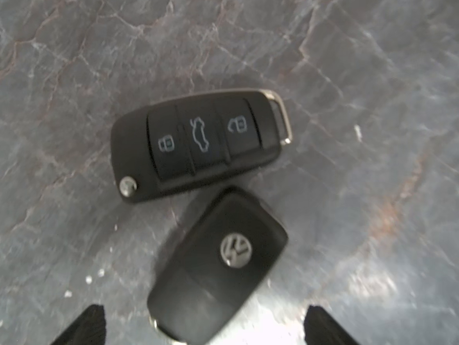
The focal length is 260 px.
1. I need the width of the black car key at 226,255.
3.3 centimeters
